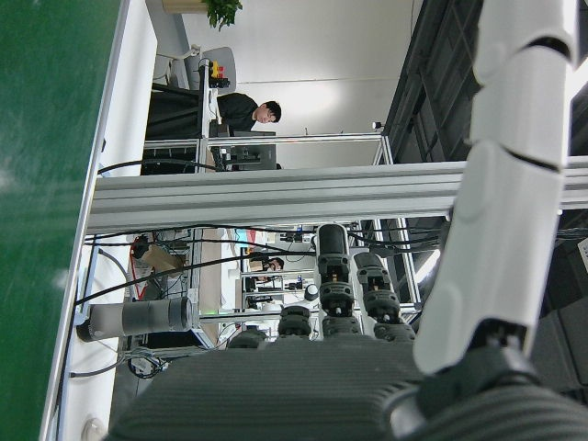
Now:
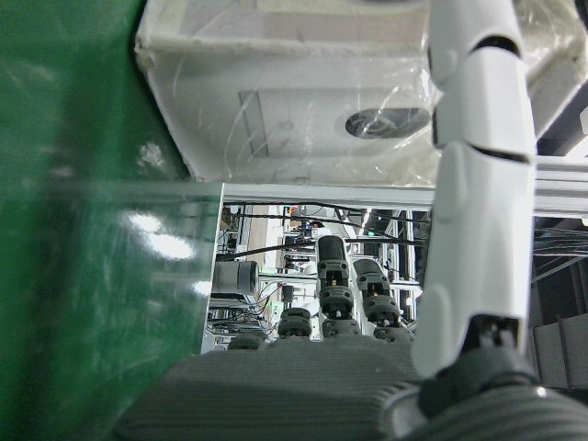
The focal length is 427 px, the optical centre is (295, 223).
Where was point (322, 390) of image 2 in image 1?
on the gripper
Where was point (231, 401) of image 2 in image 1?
on the gripper
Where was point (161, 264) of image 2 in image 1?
out of view
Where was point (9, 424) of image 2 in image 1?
out of view
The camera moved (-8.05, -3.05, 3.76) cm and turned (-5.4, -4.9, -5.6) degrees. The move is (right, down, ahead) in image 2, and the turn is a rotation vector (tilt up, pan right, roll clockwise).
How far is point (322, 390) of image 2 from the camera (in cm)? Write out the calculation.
Same point in image 1: it moves with the camera, so can't triangulate
Depth by eye ~ 8.3 cm
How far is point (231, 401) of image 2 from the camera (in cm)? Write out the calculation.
Same point in image 1: it moves with the camera, so can't triangulate
Depth by eye ~ 8.0 cm
